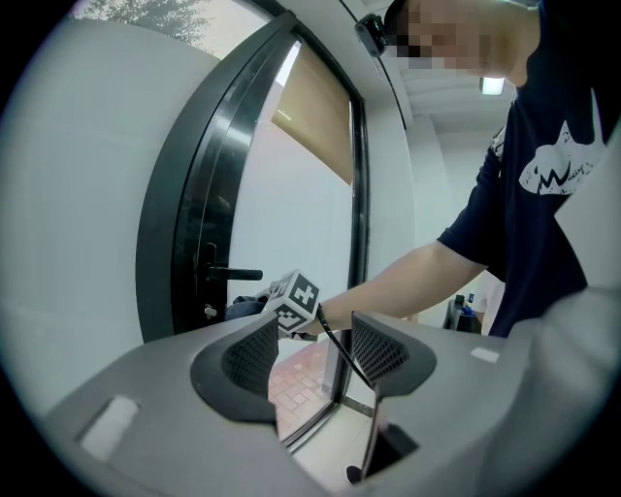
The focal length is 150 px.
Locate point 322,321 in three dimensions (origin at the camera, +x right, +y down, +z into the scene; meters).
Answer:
(0.020, 0.135, 0.245)

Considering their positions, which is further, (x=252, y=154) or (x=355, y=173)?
(x=355, y=173)

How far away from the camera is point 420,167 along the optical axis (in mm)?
1041

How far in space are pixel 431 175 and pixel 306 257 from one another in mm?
1338

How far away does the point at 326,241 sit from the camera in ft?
2.08

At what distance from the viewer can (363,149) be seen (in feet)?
2.83

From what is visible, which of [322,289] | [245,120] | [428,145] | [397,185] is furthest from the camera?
[428,145]

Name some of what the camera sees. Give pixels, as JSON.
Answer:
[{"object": "dark shirt", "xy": [504, 193]}]

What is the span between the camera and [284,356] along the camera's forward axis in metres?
0.46

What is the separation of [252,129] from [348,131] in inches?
27.62

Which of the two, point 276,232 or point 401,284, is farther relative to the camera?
point 276,232

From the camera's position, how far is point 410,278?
0.708 ft

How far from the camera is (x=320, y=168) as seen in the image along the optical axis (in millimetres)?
590

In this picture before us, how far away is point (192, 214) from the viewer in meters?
0.23

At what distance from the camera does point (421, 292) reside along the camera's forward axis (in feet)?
0.68

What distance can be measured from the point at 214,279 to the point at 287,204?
1.015 ft

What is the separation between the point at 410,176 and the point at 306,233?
747 mm

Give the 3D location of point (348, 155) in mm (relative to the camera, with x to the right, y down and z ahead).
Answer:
(216, -530, 759)
